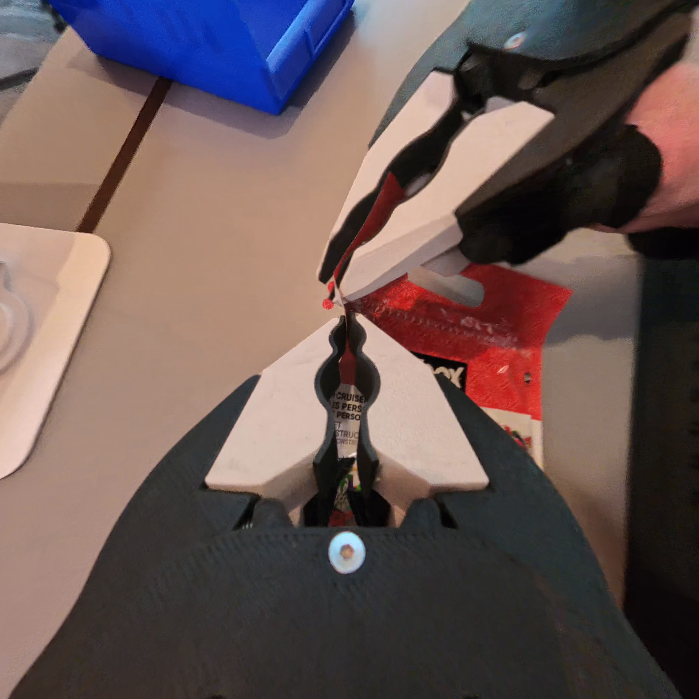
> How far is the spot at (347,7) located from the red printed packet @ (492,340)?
39.9 cm.
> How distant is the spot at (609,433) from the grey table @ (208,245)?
37.1 cm.
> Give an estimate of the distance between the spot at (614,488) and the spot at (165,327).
37.6 cm.
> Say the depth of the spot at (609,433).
21.8 cm.
